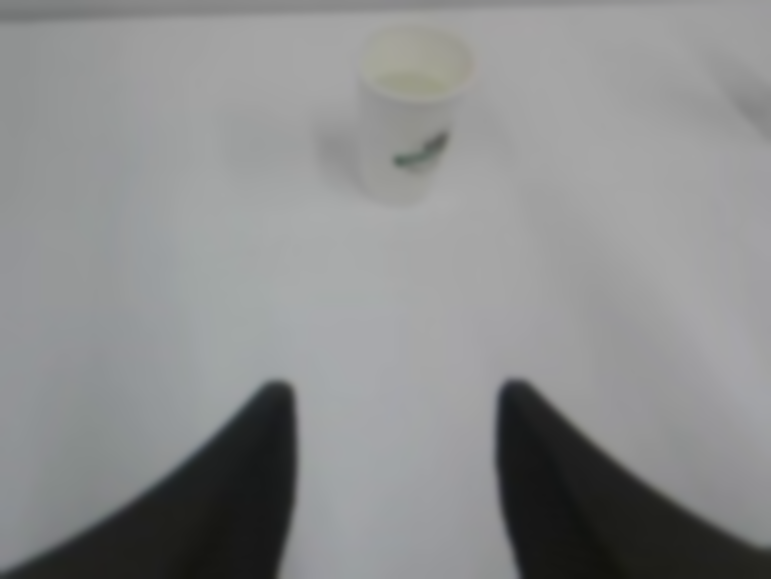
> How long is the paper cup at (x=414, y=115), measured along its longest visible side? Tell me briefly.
Around 13.3 cm long.
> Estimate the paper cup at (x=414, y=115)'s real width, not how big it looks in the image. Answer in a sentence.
It's about 7.4 cm across.
